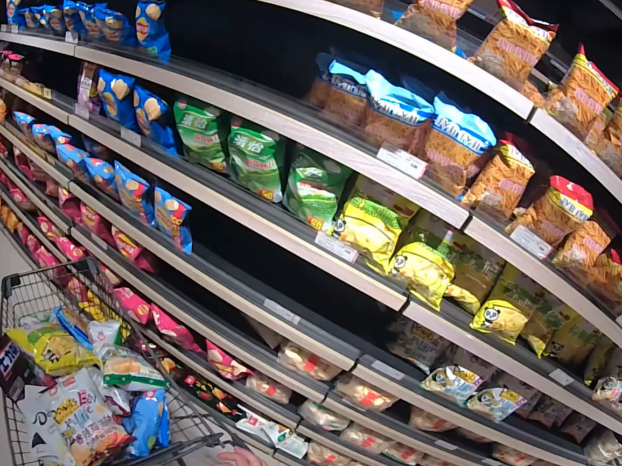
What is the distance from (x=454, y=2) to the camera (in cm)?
43.7

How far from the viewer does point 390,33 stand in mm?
497

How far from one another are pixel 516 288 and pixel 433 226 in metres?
0.270

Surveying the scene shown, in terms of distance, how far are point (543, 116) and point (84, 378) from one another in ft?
3.502

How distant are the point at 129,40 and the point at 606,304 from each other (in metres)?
1.374

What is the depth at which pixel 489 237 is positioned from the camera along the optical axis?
0.598 m

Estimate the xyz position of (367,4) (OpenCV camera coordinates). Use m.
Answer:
(0.110, -0.434, 0.516)

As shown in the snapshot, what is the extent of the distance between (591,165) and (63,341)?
1.168m

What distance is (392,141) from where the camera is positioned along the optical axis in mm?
600

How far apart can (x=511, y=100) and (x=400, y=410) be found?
96.7 cm

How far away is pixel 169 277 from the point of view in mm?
1073

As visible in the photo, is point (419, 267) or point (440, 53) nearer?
point (440, 53)

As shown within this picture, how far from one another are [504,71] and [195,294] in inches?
42.64

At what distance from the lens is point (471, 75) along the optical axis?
0.473 meters

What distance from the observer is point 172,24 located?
134.1 centimetres

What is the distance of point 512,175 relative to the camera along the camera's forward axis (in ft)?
1.808

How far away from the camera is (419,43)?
489 millimetres

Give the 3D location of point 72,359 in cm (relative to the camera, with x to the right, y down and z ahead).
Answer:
(-54.1, 28.2, 57.2)

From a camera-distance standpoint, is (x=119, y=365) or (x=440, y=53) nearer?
(x=440, y=53)

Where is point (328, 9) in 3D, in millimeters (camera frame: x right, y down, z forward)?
(36, -416, 515)
